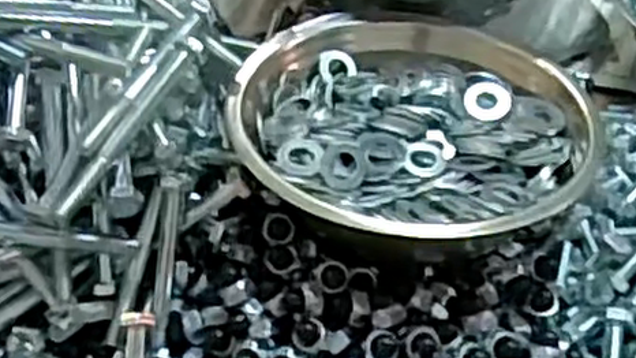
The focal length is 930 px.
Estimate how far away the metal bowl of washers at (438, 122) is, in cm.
48.2
